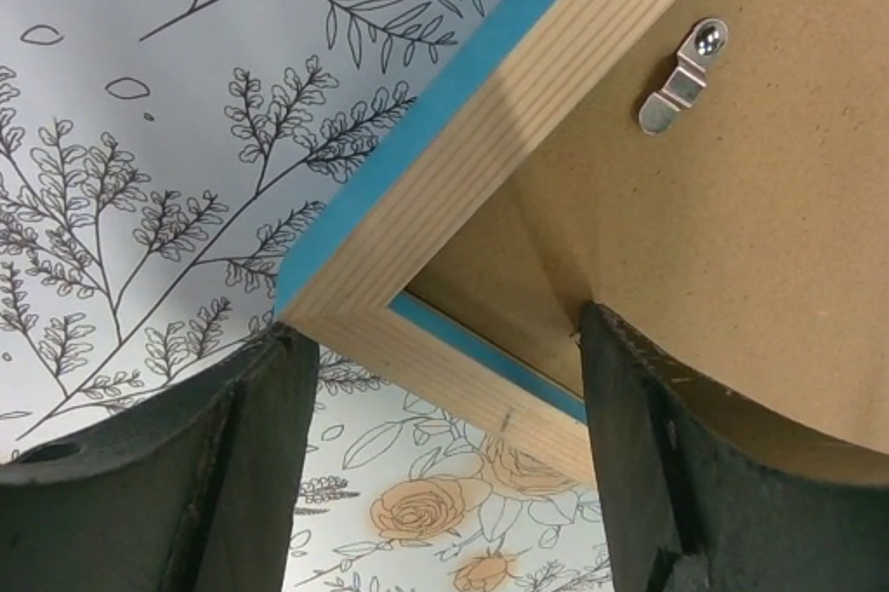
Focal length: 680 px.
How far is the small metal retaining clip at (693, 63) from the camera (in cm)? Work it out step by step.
Actual size ≈ 2.3 cm
Edges: (648, 134), (722, 21)
Apparent size = sqrt((722 - 648)^2 + (134 - 21)^2) = 135 px
Distance = focal length * actual size / apparent size = 680 * 2.3 / 135 = 11.6 cm
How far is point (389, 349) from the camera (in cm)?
13.5
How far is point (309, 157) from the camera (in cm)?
13.2
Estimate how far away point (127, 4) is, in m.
0.113
